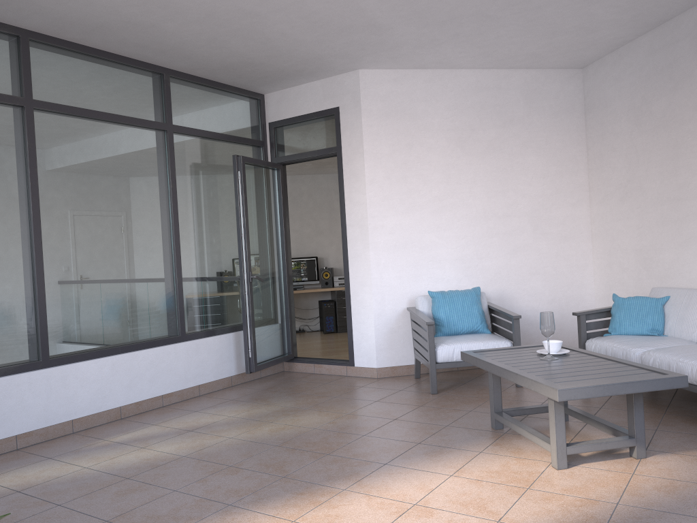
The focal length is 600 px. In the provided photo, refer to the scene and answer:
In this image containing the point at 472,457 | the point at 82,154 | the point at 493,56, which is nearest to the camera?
the point at 472,457

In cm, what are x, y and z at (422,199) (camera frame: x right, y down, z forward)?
(70, -59, 575)

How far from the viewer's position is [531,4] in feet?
14.3

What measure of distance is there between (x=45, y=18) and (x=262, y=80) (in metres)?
2.10

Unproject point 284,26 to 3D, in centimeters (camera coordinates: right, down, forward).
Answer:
(-48, -175, 449)

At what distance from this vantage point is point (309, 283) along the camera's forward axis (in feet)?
33.6

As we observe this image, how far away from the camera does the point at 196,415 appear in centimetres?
470

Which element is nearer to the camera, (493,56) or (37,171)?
(37,171)

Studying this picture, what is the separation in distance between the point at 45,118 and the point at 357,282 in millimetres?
2940

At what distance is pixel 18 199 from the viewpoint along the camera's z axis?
13.7ft

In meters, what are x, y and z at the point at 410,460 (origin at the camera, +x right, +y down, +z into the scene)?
(0.35, 1.12, 3.39)

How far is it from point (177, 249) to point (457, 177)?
8.86 feet

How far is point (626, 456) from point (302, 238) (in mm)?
7645

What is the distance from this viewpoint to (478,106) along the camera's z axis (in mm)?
5857

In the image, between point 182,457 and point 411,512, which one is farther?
point 182,457

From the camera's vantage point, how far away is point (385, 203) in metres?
5.69

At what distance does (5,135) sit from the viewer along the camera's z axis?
4.14 meters

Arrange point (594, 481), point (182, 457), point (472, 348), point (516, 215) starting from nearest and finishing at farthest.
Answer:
point (594, 481) → point (182, 457) → point (472, 348) → point (516, 215)

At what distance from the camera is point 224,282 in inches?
227

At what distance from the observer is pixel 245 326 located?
5.57m

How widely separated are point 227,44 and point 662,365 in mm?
3953

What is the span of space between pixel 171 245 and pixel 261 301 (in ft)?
3.40

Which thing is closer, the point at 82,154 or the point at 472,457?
the point at 472,457
